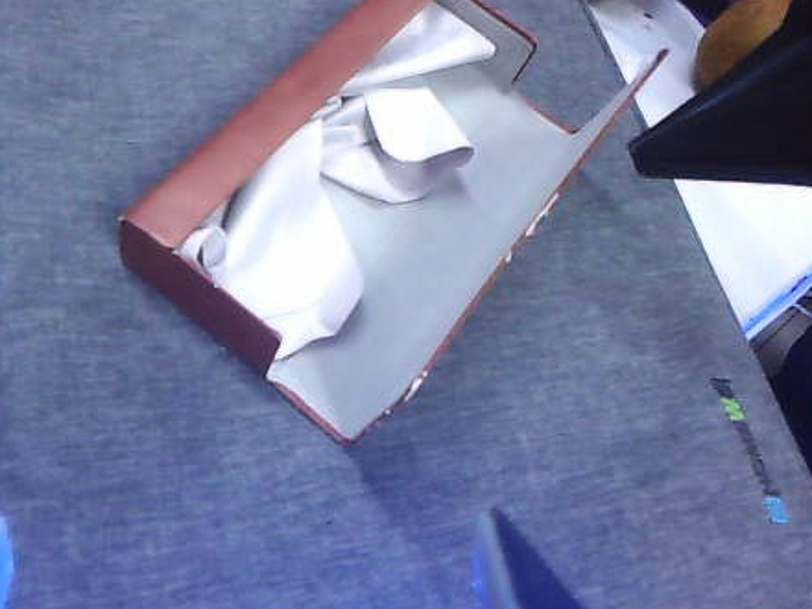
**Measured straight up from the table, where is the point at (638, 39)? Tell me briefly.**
Its height is 0 millimeters.

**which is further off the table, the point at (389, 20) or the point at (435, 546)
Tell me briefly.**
The point at (389, 20) is higher.

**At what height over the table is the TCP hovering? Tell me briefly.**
The drop is 160 millimeters.

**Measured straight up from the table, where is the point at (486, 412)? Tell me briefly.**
Its height is 24 millimeters.

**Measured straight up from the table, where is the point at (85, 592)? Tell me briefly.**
Its height is 25 millimeters.

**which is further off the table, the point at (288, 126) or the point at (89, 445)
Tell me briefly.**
The point at (288, 126) is higher.

